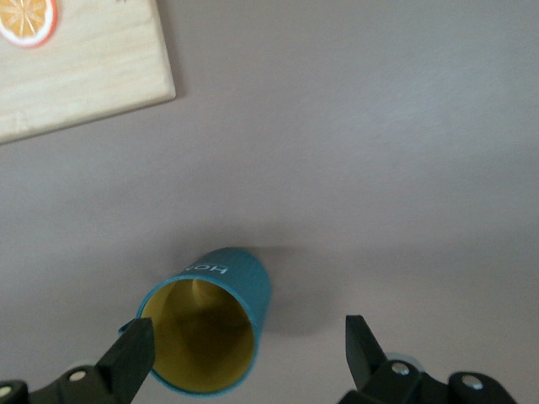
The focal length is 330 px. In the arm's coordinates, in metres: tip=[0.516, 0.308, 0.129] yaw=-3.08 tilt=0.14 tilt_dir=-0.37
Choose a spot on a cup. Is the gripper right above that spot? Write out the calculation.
Cup: pixel (205, 332)
Spot straight below the gripper: (276, 262)
Error right in the picture ≈ -0.059 m
Error up in the picture ≈ -0.057 m
Picture right, in the arm's axes = (cos(yaw), sin(yaw)) = (cos(-3.08), sin(-3.08)) = (-0.998, -0.062)
Picture up, in the arm's axes = (-sin(yaw), cos(yaw)) = (0.062, -0.998)
Move = error right × picture right + error up × picture up = -0.059 × (-0.998, -0.062) + (-0.057) × (0.062, -0.998) = (0.055, 0.061) m
Target = tip + move = (0.516, 0.308) + (0.055, 0.061) = (0.571, 0.369) m
Distance to move = √(0.055² + 0.061²) = 0.082 m
Lined up (within 0.02 m)? 0.082 ≥ 0.02, so no
